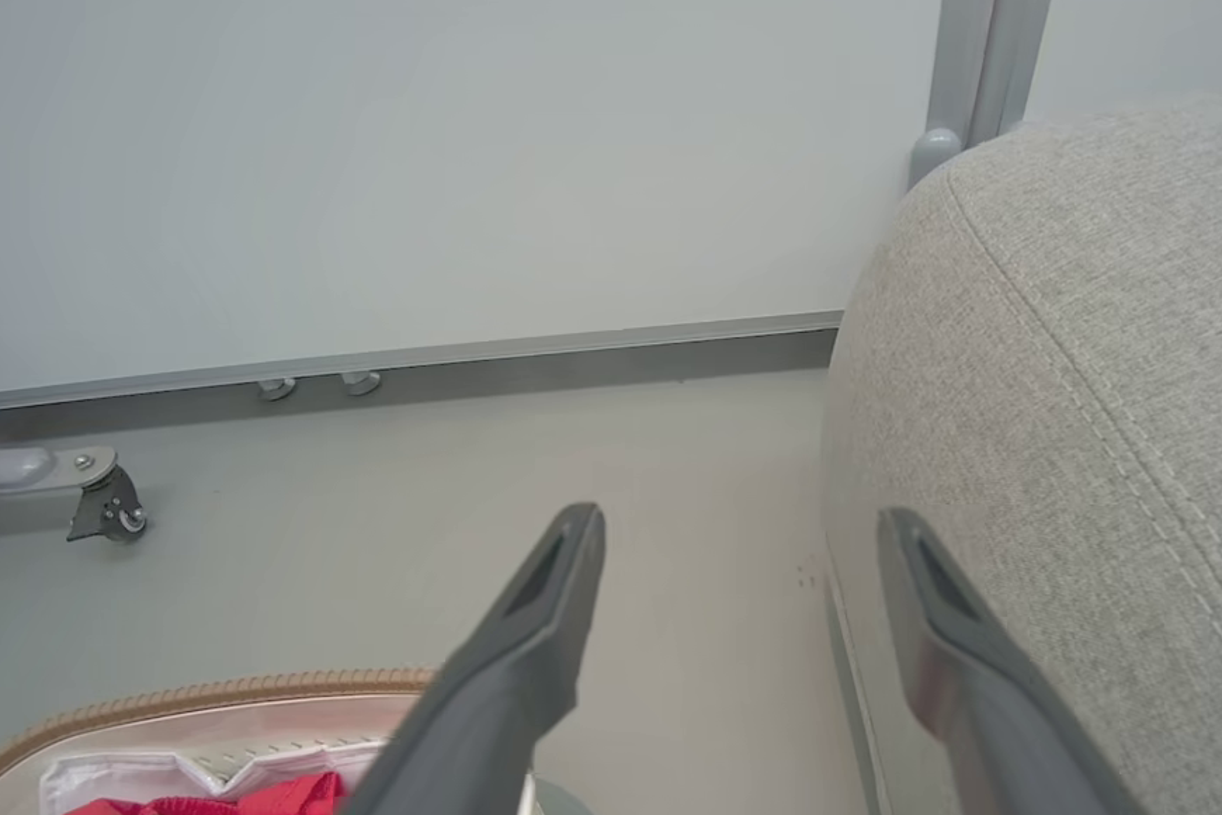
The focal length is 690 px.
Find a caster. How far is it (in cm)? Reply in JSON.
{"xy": [113, 514], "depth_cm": 58.5}
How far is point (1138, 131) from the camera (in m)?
0.25
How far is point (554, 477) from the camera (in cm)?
62.3
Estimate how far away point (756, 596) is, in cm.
52.1
